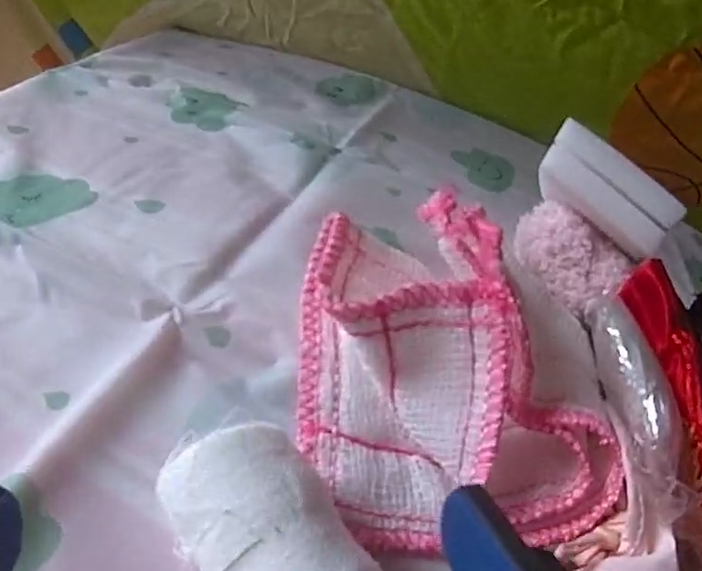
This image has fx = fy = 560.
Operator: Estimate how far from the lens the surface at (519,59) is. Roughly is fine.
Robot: Roughly 15 inches from the viewpoint.
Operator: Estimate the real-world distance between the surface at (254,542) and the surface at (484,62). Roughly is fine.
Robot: The distance is about 15 inches.
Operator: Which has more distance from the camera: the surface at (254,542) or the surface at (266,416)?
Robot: My answer is the surface at (266,416).
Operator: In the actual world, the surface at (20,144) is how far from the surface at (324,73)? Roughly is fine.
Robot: The distance is about 10 inches.
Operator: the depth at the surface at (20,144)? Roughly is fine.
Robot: Somewhere near 10 inches.
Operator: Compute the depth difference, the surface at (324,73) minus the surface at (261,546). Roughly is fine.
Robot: It's 12 inches farther away.
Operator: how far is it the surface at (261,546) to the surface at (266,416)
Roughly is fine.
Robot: Roughly 2 inches in a straight line.
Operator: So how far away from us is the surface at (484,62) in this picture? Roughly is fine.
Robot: The depth is 15 inches.
